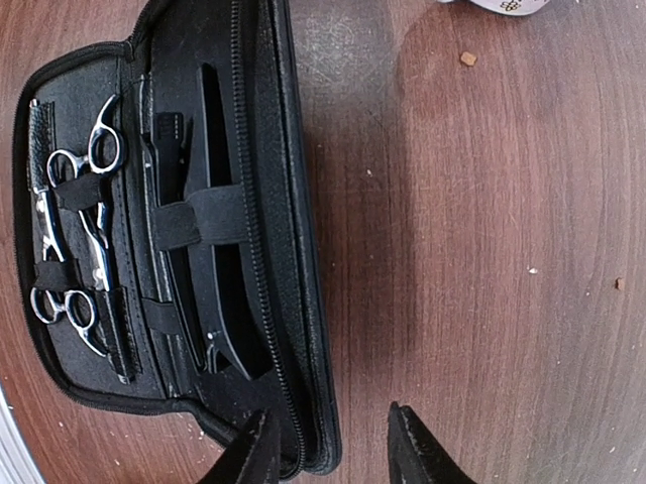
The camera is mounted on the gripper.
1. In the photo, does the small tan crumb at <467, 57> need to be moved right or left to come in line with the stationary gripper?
left
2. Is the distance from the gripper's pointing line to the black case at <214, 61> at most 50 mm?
no
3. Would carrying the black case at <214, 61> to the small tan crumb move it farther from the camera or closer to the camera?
farther
